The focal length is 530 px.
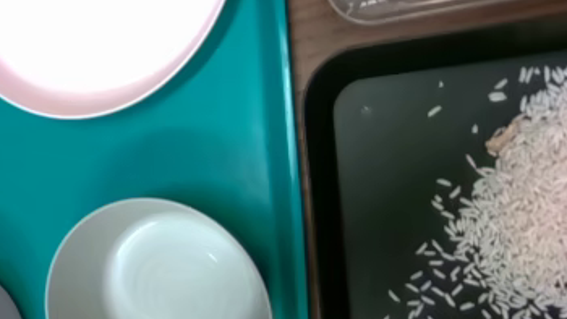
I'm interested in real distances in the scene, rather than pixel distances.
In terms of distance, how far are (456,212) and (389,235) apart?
1.26 inches

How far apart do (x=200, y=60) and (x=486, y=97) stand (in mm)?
141

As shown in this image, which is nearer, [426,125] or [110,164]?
[426,125]

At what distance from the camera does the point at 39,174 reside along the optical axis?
305 millimetres

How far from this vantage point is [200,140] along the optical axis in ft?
0.944

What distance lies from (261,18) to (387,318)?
0.166m

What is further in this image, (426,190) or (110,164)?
(110,164)

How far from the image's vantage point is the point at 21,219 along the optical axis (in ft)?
1.012

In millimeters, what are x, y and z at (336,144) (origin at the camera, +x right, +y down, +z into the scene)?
(25, -7, 276)

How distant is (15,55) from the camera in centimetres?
29.4

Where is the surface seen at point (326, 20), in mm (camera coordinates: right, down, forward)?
(19, -68, 276)

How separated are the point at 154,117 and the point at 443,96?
0.147 m

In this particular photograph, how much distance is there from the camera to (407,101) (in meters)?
0.270

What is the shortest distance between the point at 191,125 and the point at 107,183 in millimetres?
63

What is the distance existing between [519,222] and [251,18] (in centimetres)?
16.1

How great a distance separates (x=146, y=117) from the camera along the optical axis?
0.959 ft

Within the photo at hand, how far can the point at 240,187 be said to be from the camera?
285mm

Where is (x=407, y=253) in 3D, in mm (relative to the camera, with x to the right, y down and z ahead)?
(60, 47, 273)

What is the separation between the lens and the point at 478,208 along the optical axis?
0.873 ft

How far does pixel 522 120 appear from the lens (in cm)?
26.2
